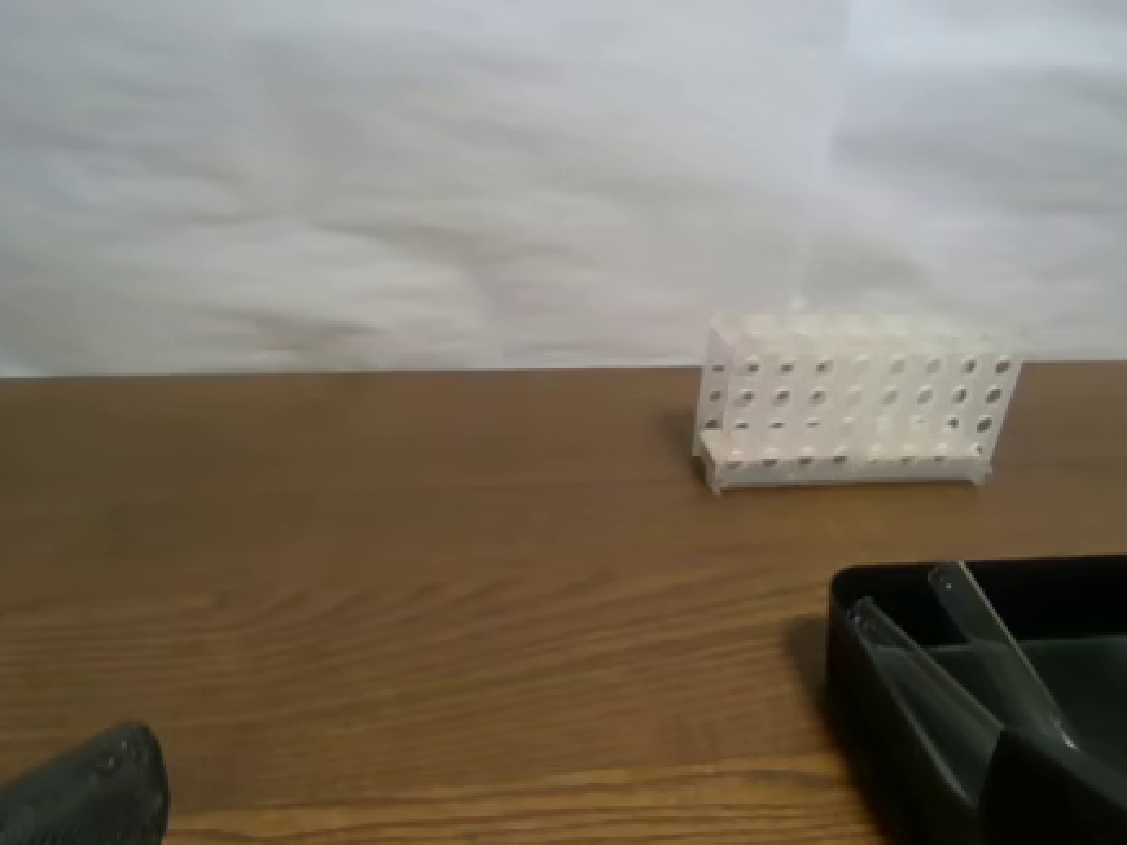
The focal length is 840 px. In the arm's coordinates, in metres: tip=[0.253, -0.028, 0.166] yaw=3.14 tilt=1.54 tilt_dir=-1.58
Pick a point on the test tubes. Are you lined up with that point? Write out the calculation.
Test tubes: pixel (996, 646)
Spot straight below the gripper: below the image
Error right in the image ~ 0.186 m
Error up in the image ~ 0.235 m
Image right, in the arm's axes = (cos(yaw), sin(yaw)) = (cos(3.14), sin(3.14)) = (-1.000, 0.002)
Image up, in the arm's axes = (-sin(yaw), cos(yaw)) = (-0.002, -1.000)
Move = error right * image right + error up * image up = 0.186 * (-1.000, 0.002) + 0.235 * (-0.002, -1.000) = (-0.186, -0.235) m
Goal = tip + move = (0.253, -0.028) + (-0.186, -0.235) = (0.067, -0.263) m
Distance to move = sqrt((-0.186)**2 + (-0.235)**2) = 0.300 m
Lined up (within 0.02 m)? 0.300 >= 0.02, so no
